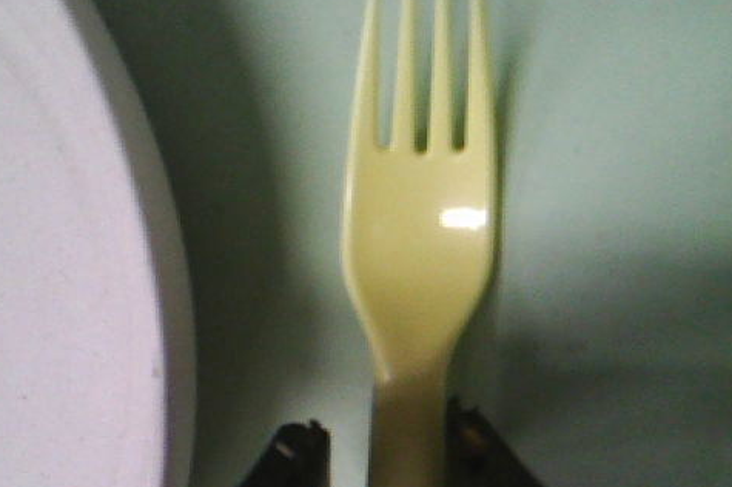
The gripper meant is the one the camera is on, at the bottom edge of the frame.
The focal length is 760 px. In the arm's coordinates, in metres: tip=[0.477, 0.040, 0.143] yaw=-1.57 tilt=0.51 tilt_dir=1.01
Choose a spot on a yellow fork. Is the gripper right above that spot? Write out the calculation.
Yellow fork: pixel (419, 230)
Going straight down, the gripper lands at: (423, 449)
Offset right in the image ≈ 0.001 m
Offset up in the image ≈ 0.038 m
Image right, in the arm's axes = (cos(yaw), sin(yaw)) = (cos(-1.57), sin(-1.57)) = (0.001, -1.000)
Image up, in the arm's axes = (-sin(yaw), cos(yaw)) = (1.000, 0.001)
Move = offset right × image right + offset up × image up = 0.001 × (0.001, -1.000) + 0.038 × (1.000, 0.001) = (0.038, -0.001) m
Target = tip + move = (0.477, 0.040) + (0.038, -0.001) = (0.515, 0.039) m
Length of the move = √(0.038² + (-0.001)²) = 0.038 m
Lined up (within 0.02 m)? 0.038 ≥ 0.02, so no
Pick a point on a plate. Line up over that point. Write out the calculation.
Plate: pixel (36, 349)
Going straight down, the gripper lands at: (423, 449)
Offset right in the image ≈ -0.093 m
Offset up in the image ≈ 0.012 m
Image right, in the arm's axes = (cos(yaw), sin(yaw)) = (cos(-1.57), sin(-1.57)) = (0.001, -1.000)
Image up, in the arm's axes = (-sin(yaw), cos(yaw)) = (1.000, 0.001)
Move = offset right × image right + offset up × image up = -0.093 × (0.001, -1.000) + 0.012 × (1.000, 0.001) = (0.012, 0.093) m
Target = tip + move = (0.477, 0.040) + (0.012, 0.093) = (0.489, 0.133) m
Length of the move = √(0.012² + 0.093²) = 0.094 m
Already lined up (within 0.02 m)? 0.094 ≥ 0.02, so no
